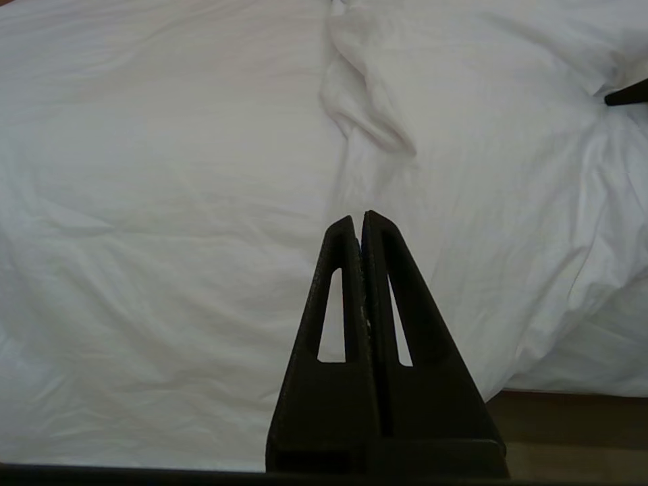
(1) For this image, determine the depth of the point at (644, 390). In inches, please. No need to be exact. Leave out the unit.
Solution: 20
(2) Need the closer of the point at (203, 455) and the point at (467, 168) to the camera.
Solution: point at (467, 168)
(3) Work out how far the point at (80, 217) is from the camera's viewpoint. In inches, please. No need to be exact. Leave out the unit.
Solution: 17
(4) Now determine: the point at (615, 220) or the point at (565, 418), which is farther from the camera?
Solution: point at (565, 418)
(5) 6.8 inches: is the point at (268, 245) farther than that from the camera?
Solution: yes
